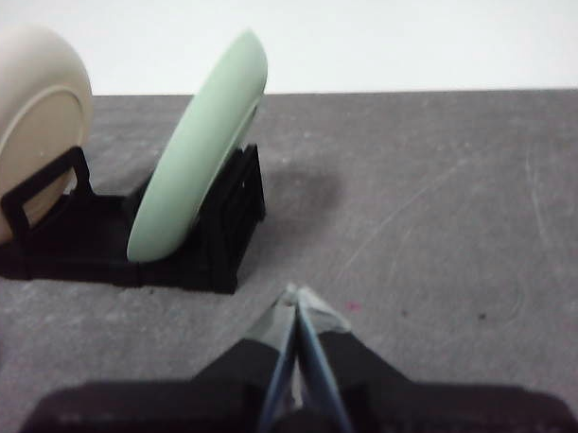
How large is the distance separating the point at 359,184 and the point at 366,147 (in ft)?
0.32

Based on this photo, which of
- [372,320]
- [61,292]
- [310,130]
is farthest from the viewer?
[310,130]

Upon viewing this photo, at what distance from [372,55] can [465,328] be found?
55.3cm

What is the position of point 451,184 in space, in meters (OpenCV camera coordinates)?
(0.175, -0.034, 0.456)

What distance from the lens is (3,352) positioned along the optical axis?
30.3cm

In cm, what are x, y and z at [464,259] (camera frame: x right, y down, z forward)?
(14.5, 3.6, 35.1)

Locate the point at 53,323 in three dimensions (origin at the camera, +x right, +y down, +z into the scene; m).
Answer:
(-0.175, 0.080, 0.323)

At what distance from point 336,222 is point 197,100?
0.20 m

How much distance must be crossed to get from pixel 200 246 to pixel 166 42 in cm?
56.0

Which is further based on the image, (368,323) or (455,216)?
(455,216)

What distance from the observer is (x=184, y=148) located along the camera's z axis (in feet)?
0.80

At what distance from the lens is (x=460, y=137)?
1.818ft

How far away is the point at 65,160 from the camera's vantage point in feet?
1.31

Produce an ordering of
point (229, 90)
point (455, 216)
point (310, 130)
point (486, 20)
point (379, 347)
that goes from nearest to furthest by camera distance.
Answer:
point (229, 90) < point (379, 347) < point (455, 216) < point (310, 130) < point (486, 20)

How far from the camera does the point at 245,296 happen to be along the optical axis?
33.4 cm

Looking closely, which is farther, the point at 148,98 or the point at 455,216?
the point at 148,98

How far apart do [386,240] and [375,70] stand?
449 millimetres

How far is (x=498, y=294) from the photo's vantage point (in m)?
0.32

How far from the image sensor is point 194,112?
0.798ft

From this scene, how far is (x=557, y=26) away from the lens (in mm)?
654

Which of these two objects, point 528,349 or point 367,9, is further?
point 367,9

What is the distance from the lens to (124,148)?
0.60 meters

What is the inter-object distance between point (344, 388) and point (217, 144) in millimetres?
206
